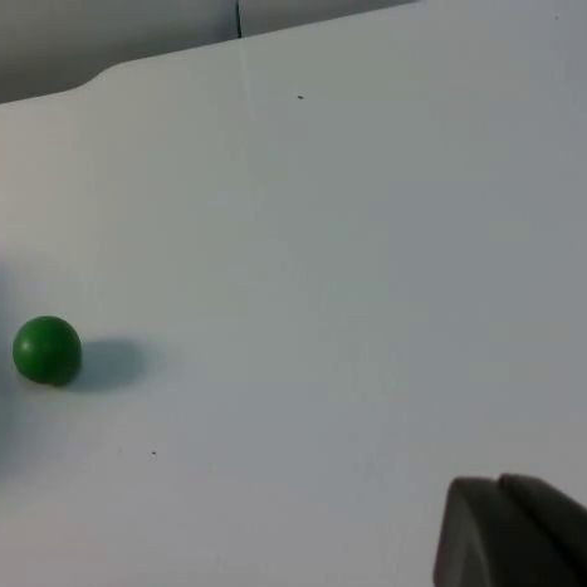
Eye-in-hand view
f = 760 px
Quick check: width of the ball? Use a full sentence. Measured across, the ball comes to 0.043 m.
If I'm looking through this camera, how far away is the ball? Use a full sentence. The range from the camera to the ball is 0.474 m.
